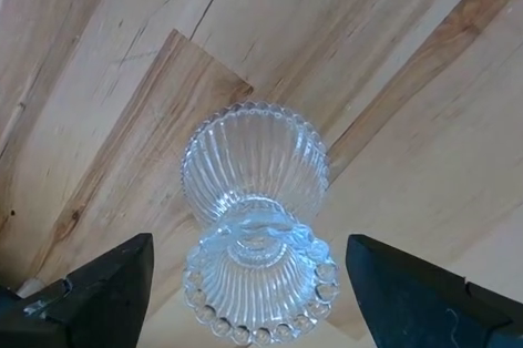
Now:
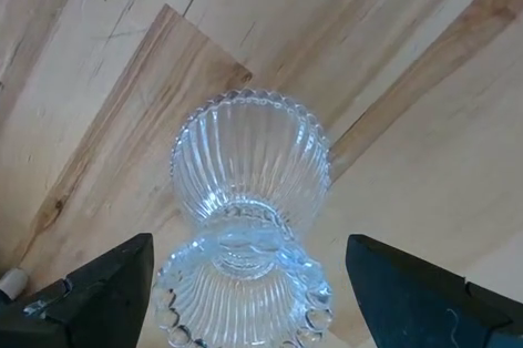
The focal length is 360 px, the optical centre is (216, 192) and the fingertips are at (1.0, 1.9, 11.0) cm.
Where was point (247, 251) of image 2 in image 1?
[261, 238]
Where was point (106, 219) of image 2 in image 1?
[120, 228]
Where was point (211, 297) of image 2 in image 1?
[231, 282]
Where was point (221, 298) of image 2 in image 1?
[240, 283]
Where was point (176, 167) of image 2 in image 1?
[188, 174]
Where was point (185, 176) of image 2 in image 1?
[198, 180]
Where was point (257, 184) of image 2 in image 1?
[265, 185]
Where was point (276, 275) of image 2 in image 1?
[285, 260]
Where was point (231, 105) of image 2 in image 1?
[236, 116]
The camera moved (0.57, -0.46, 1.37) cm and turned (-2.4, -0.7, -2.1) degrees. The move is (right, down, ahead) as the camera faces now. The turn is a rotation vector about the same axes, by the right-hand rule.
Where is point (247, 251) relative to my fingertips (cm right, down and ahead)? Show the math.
In image 1: (261, 238)
Lens distortion: small
With the camera's turn undone = (261, 238) rotated by (2.4, 0.7, 2.1) degrees = (264, 225)
Parallax in y = 225 - 251 = -26 px
Pixels from centre = 225 - 192 = 33 px
Depth = (focal length × move down - pixels from centre × move ahead) / parallax = (360 × (-0.46) - 33 × 1.37) / (-26) = (-165.6 - 45.21) / (-26) = -210.81 / (-26) = 8.1 cm
Right of the camera = (x - centre x) × depth / focal length = (247 - 216) × 8.1 / 360 = 0.7 cm
Down from the camera = (y - centre y) × depth / focal length = (251 - 192) × 8.1 / 360 = 1.3 cm
From the fingertips = (right, down, depth) - fingertips = (0.7, 1.3, 8.1) - (1.0, 1.9, 11.0) = (-0.3, -0.6, -2.9) cm
If I closed now, would that point be between the fingertips? maybe
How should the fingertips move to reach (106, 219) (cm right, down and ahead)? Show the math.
In image 1: (120, 228)
Lens distortion: small
With the camera's turn undone = (120, 228) rotated by (2.4, 0.7, 2.1) degrees = (124, 209)
Parallax in x = 124 - 106 = 18 px
Pixels from centre = 124 - 216 = -92 px
Depth = (focal length × move right - pixels from centre × move ahead) / parallax = (360 × 0.57 - (-92) × 1.37) / 18 = (205.2 - (-126.04)) / 18 = 331.24 / 18 = 18.4 cm
Right of the camera = (x - centre x) × depth / focal length = (106 - 216) × 18.4 / 360 = -5.6 cm
Down from the camera = (y - centre y) × depth / focal length = (219 - 192) × 18.4 / 360 = 1.4 cm
From the fingertips = (right, down, depth) - fingertips = (-5.6, 1.4, 18.4) - (1.0, 1.9, 11.0) = (-6.6, -0.5, 7.4) cm
If I closed now, would that point be between the fingertips? no
